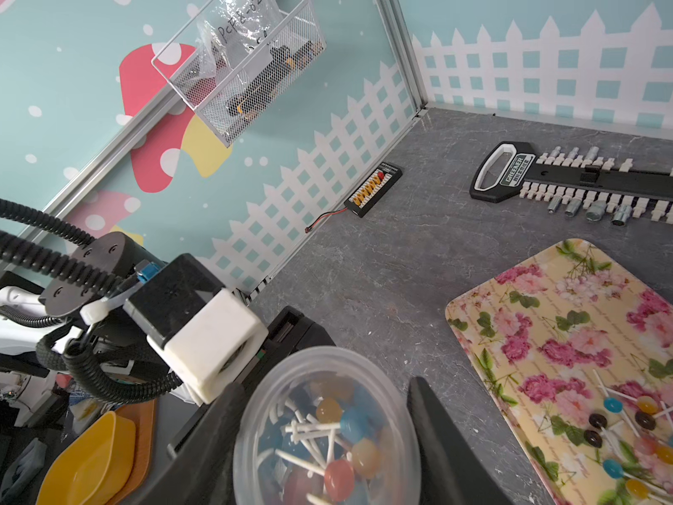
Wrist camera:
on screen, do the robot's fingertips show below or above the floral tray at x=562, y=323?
Below
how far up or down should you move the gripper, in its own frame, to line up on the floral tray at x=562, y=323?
Down: 15.3 cm
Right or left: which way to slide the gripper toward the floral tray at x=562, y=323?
Right
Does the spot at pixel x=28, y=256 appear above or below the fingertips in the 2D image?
Above
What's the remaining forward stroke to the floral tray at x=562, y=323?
Approximately 21.6 cm
